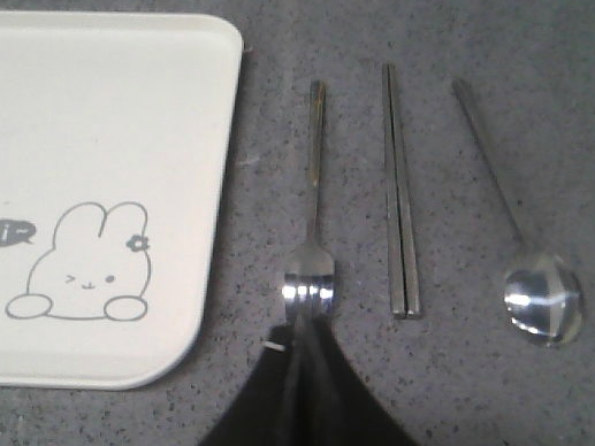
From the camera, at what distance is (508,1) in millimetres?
418

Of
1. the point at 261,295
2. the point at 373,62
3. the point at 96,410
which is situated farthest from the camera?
the point at 373,62

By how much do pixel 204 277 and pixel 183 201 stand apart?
0.06 meters

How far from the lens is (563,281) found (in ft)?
0.92

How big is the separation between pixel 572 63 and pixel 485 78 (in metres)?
0.06

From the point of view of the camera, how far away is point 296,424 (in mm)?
83

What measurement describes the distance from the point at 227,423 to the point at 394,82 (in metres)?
0.32

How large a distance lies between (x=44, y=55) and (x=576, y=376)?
367mm

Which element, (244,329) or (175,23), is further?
(175,23)

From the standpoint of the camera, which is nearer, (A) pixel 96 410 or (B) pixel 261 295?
(A) pixel 96 410

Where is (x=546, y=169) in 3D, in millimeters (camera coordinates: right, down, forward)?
(140, -30, 323)

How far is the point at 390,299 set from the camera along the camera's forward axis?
0.28 metres

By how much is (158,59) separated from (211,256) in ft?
0.55

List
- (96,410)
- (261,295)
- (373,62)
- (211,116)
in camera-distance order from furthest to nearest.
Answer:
(373,62)
(211,116)
(261,295)
(96,410)

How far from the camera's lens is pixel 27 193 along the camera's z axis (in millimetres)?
313

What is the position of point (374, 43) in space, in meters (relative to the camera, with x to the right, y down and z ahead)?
(0.053, -0.125, 0.391)

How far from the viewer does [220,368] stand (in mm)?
256

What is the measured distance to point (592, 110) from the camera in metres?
0.35

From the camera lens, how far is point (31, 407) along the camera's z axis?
24.8cm

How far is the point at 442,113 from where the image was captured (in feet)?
1.15

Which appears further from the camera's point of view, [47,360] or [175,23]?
[175,23]

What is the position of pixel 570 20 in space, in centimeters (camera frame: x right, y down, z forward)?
(19.3, -14.4, 40.3)

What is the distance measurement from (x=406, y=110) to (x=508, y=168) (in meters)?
0.07
